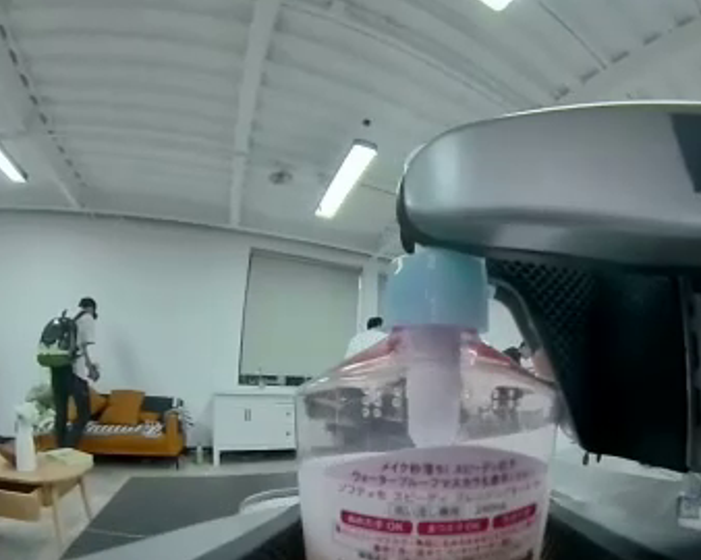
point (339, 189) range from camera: 289.0 centimetres.
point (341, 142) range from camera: 280.5 centimetres.
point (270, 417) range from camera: 314.4 centimetres.
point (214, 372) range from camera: 360.6 centimetres.
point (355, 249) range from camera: 454.6 centimetres.
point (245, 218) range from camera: 403.1 centimetres.
